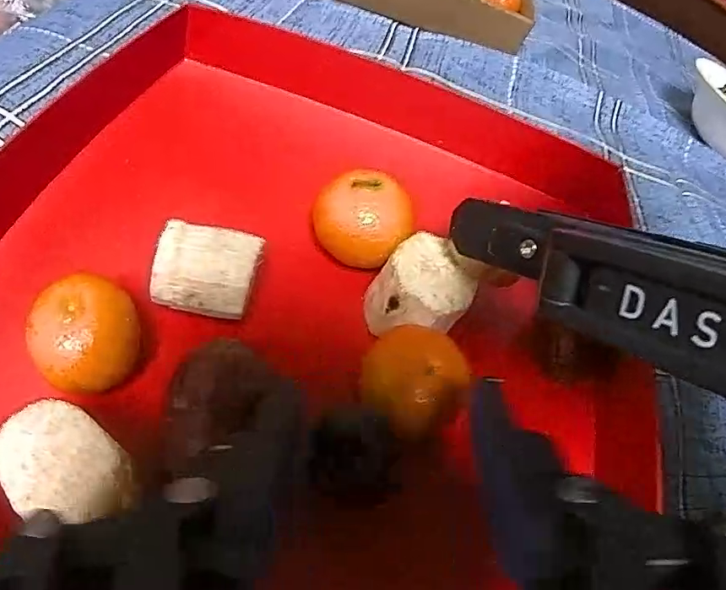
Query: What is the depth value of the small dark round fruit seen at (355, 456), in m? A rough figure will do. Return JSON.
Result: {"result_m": 0.12}
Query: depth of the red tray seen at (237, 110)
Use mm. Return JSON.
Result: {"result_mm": 227}
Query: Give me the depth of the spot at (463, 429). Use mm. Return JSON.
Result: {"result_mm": 162}
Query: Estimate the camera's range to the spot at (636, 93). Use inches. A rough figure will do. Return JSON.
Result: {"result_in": 15}
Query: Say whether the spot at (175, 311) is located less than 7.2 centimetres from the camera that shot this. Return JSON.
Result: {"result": false}
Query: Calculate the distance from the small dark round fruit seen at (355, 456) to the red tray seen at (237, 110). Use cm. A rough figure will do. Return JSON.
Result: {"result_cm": 17}
